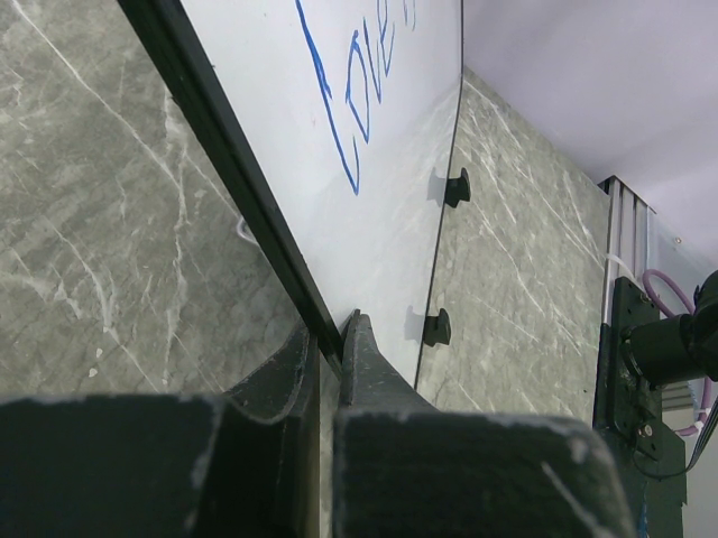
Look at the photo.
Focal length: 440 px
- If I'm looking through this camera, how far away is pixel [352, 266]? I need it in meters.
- 0.144 meters
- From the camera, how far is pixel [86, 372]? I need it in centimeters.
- 22.6 centimeters
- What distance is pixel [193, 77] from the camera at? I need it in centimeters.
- 6.7 centimeters
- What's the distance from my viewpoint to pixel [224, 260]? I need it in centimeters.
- 28.8 centimeters
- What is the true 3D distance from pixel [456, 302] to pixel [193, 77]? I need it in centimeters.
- 33.3 centimeters
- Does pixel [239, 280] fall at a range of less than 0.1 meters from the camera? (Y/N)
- N
